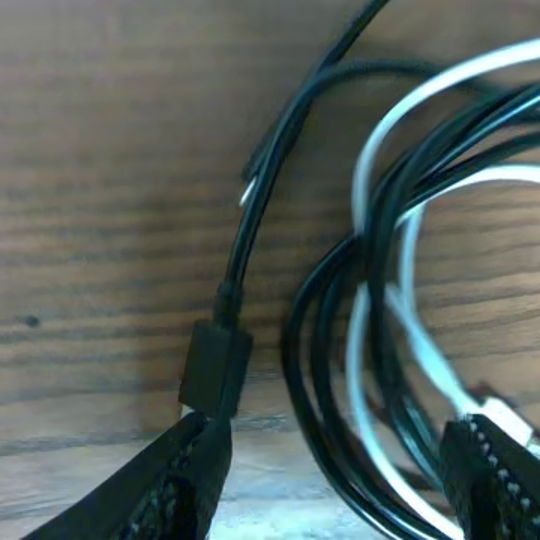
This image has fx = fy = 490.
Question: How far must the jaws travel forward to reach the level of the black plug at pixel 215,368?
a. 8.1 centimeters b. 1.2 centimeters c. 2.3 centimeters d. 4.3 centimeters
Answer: c

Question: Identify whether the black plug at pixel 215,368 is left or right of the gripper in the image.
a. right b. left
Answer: b

